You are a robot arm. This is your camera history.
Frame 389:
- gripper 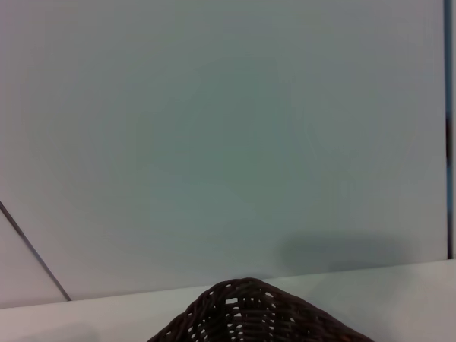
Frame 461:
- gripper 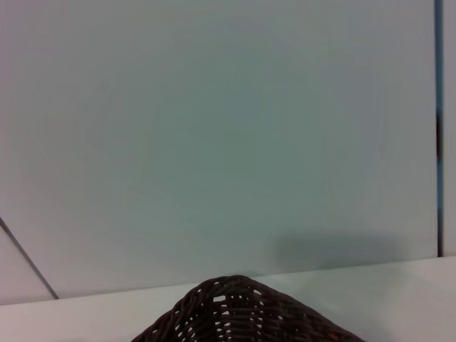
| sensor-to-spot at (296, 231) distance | 0.534 meters |
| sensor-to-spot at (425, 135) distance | 0.439 meters |
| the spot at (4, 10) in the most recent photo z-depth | 0.387 meters |
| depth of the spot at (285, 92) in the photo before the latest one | 0.405 meters |
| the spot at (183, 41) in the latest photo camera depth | 0.388 meters |
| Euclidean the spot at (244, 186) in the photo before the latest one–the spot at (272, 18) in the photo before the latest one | 0.175 meters |
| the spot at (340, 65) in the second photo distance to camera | 0.394 meters |
